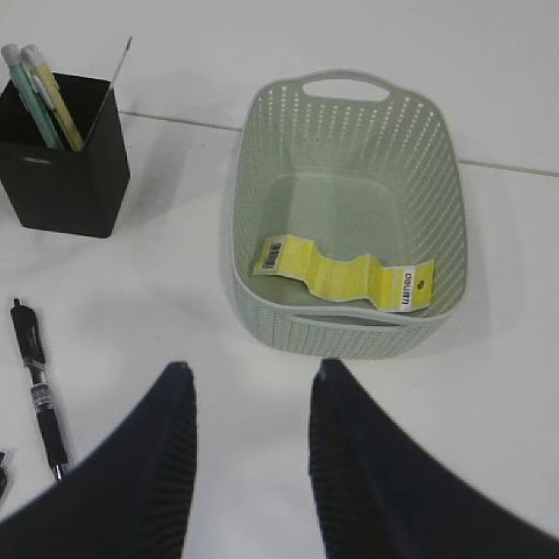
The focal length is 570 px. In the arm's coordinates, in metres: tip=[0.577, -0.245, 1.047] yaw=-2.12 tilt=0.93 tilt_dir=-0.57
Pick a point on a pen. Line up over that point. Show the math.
Pen: pixel (25, 317)
Going straight down, the gripper lands at: (232, 506)
Gap right in the image ≈ -0.150 m
Gap up in the image ≈ 0.128 m
Image right, in the arm's axes = (cos(yaw), sin(yaw)) = (cos(-2.12), sin(-2.12)) = (-0.522, -0.853)
Image up, in the arm's axes = (-sin(yaw), cos(yaw)) = (0.853, -0.522)
Move = gap right × image right + gap up × image up = -0.150 × (-0.522, -0.853) + 0.128 × (0.853, -0.522) = (0.187, 0.061) m
Goal = tip + move = (0.577, -0.245) + (0.187, 0.061) = (0.764, -0.184) m
Distance to move = √(0.187² + 0.061²) = 0.197 m
Lined up before the move (within 0.02 m)? 0.197 ≥ 0.02, so no
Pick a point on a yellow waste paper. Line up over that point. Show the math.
Yellow waste paper: pixel (395, 288)
Going straight down, the gripper lands at: (232, 506)
Gap right in the image ≈ 0.125 m
Gap up in the image ≈ 0.152 m
Image right, in the arm's axes = (cos(yaw), sin(yaw)) = (cos(-2.12), sin(-2.12)) = (-0.522, -0.853)
Image up, in the arm's axes = (-sin(yaw), cos(yaw)) = (0.853, -0.522)
Move = gap right × image right + gap up × image up = 0.125 × (-0.522, -0.853) + 0.152 × (0.853, -0.522) = (0.064, -0.186) m
Goal = tip + move = (0.577, -0.245) + (0.064, -0.186) = (0.641, -0.431) m
Distance to move = √(0.064² + (-0.186)²) = 0.197 m
Lined up before the move (within 0.02 m)? 0.197 ≥ 0.02, so no
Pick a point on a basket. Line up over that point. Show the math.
Basket: pixel (355, 177)
Going straight down, the gripper lands at: (232, 506)
Gap right in the image ≈ 0.110 m
Gap up in the image ≈ 0.269 m
Image right, in the arm's axes = (cos(yaw), sin(yaw)) = (cos(-2.12), sin(-2.12)) = (-0.522, -0.853)
Image up, in the arm's axes = (-sin(yaw), cos(yaw)) = (0.853, -0.522)
Move = gap right × image right + gap up × image up = 0.110 × (-0.522, -0.853) + 0.269 × (0.853, -0.522) = (0.172, -0.234) m
Goal = tip + move = (0.577, -0.245) + (0.172, -0.234) = (0.749, -0.479) m
Distance to move = √(0.172² + (-0.234)²) = 0.290 m
Lined up before the move (within 0.02 m)? 0.290 ≥ 0.02, so no
